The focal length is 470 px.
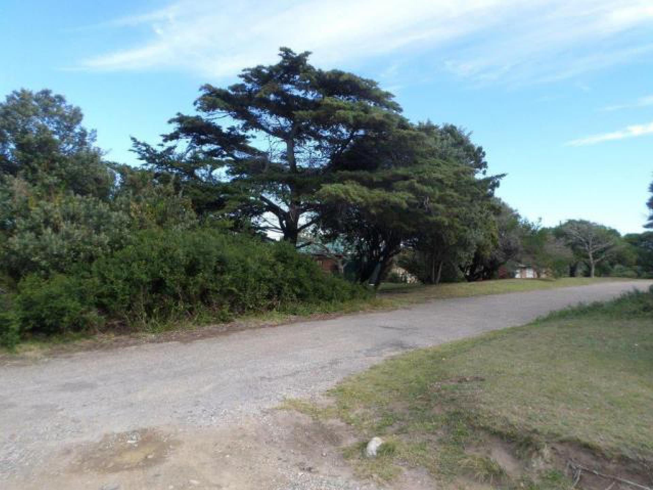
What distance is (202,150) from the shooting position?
1668 cm

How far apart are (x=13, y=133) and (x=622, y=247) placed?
5236cm

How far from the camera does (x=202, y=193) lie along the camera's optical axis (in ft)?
47.6

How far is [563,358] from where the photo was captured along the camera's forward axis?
20.6 ft

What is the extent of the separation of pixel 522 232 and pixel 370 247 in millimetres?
15853

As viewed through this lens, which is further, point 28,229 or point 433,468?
point 28,229

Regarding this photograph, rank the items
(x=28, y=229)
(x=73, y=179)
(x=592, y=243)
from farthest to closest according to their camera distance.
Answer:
(x=592, y=243)
(x=73, y=179)
(x=28, y=229)

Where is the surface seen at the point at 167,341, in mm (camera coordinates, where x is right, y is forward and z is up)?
(-3003, 8916, -1825)

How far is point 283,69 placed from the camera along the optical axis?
15.8m

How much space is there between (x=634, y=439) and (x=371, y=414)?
89.6 inches

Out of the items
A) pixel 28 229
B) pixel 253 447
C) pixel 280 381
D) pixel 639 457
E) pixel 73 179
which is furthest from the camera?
pixel 73 179

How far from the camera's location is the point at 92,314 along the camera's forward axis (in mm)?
8706

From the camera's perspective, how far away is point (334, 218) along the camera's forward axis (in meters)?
16.5

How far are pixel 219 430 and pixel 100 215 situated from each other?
24.6 ft

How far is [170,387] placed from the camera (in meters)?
5.90

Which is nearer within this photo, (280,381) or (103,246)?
(280,381)

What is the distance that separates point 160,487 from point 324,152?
14453mm

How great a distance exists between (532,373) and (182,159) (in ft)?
43.5

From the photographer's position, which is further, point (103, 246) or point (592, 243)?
point (592, 243)

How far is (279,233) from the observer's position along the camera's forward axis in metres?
17.3

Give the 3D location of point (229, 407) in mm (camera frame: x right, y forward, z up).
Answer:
(-1055, 5125, -1765)

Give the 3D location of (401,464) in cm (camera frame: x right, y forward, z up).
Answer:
(61, 380, -177)

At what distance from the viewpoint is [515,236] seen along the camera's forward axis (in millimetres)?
31225
